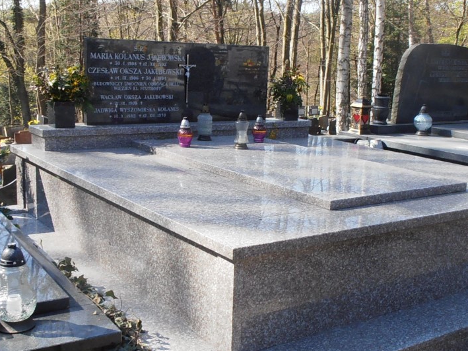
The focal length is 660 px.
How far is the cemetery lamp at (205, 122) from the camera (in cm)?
498.9
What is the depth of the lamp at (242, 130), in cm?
479.9
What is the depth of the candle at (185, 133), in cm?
477.9
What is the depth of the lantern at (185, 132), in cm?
477.9
